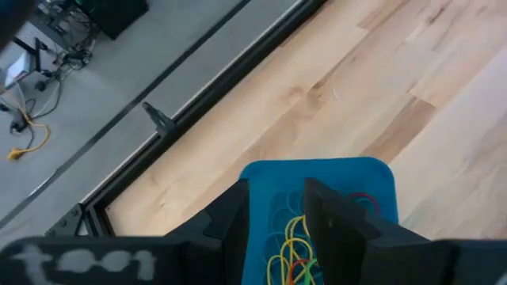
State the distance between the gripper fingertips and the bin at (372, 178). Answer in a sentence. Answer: The distance separating the bin at (372, 178) from the fingertips is 14.8 centimeters.
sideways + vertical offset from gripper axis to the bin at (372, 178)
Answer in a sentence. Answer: Aligning the claw with the bin at (372, 178) in the gripper's own frame takes 9.3 centimeters to the right and 4.9 centimeters down.
